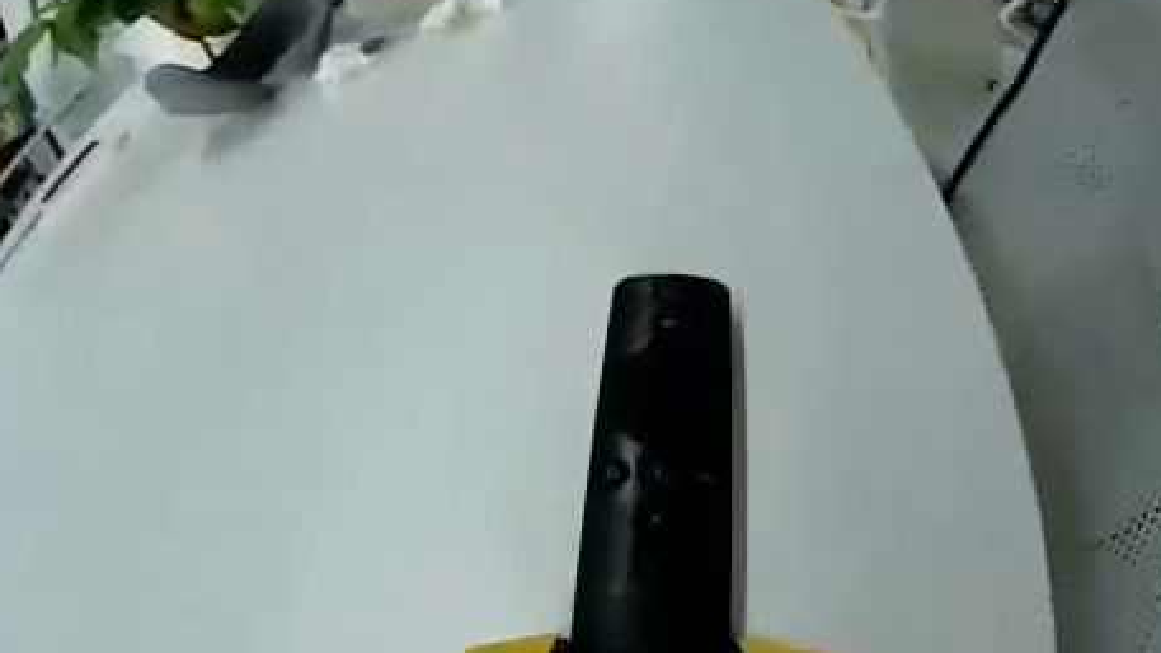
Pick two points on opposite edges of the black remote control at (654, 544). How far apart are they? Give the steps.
Physical size ≈ 3.4 cm
Endpoints: (582, 539), (729, 551)
Apparent size = √((729 - 582)² + (551 - 539)²) = 147 px
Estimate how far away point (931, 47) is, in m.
1.876
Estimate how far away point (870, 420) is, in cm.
15.7
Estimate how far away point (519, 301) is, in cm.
18.4
